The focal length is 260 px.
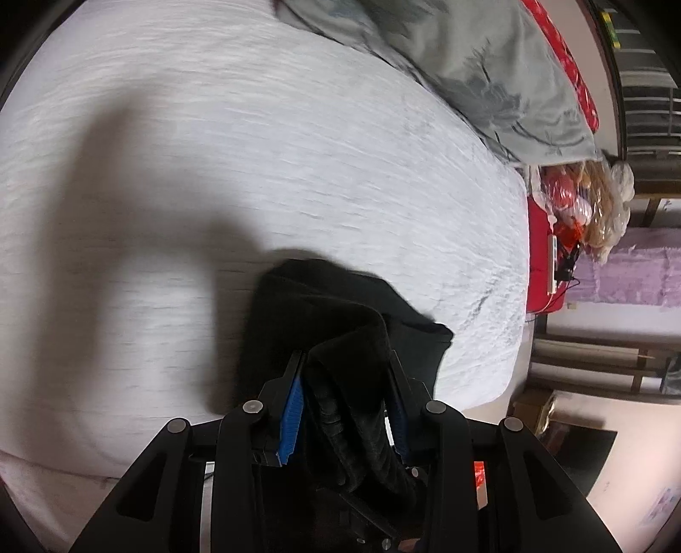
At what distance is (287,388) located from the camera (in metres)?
0.088

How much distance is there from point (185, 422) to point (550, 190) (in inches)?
52.29

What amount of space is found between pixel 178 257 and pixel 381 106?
12.37 inches

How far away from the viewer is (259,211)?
20.6cm

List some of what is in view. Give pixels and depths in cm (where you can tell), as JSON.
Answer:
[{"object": "grey patterned quilt", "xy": [489, 72]}, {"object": "bed", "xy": [212, 149], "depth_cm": 17.9}, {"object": "ribbed waistband", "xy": [353, 408]}, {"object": "pants", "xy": [340, 306]}]

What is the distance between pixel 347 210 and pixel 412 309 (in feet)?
0.452

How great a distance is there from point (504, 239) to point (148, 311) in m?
0.638

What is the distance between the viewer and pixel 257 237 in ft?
0.676

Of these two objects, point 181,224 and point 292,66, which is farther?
point 292,66

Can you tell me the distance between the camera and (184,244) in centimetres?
17.2

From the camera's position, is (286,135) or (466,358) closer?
(286,135)

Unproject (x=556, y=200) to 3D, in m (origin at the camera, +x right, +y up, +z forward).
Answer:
(0.948, 0.401, 0.843)

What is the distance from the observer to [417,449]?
0.063 metres

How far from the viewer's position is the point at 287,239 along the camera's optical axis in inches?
8.72

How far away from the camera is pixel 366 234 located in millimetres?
272

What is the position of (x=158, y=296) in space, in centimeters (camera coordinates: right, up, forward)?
(-13.6, -0.4, 16.1)

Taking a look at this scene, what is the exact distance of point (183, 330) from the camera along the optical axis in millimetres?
173
